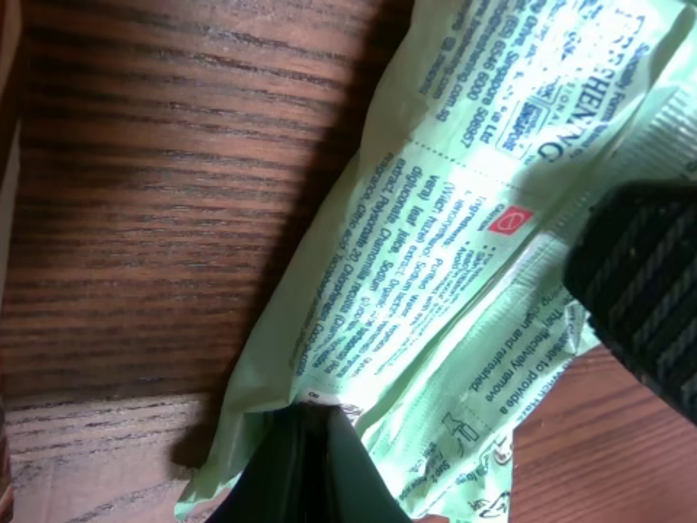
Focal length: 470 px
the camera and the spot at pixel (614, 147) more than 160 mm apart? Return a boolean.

False

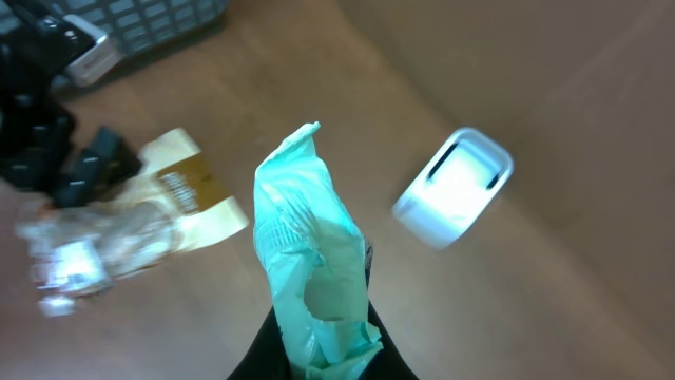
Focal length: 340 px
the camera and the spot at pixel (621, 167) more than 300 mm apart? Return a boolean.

True

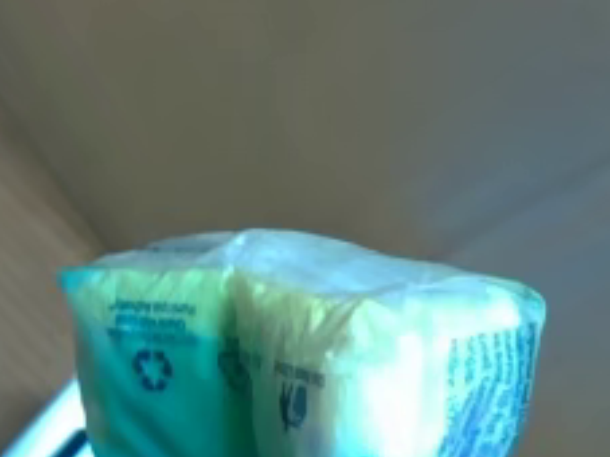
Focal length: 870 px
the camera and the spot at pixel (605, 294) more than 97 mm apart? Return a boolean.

True

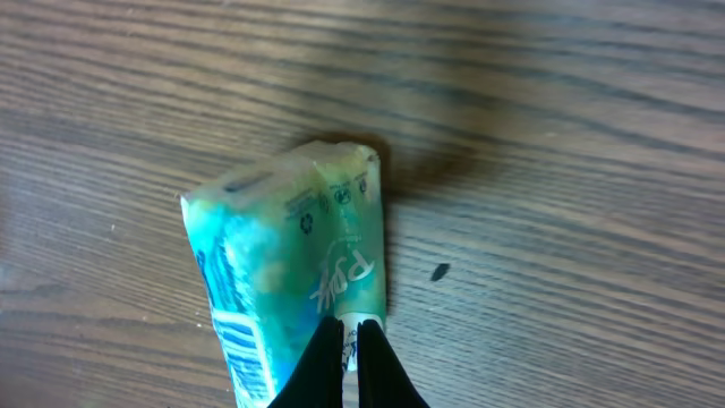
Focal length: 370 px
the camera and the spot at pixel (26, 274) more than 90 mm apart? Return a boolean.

True

